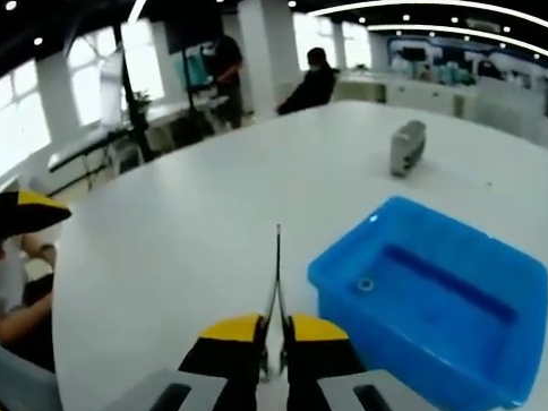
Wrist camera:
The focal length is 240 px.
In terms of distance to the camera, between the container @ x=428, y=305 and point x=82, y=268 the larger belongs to point x=82, y=268.
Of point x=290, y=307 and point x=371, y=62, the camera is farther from point x=371, y=62.
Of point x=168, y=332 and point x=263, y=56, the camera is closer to point x=168, y=332.
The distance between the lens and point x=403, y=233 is 200 millimetres.
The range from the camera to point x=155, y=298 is 201 millimetres.
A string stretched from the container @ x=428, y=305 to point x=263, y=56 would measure 3768 millimetres.
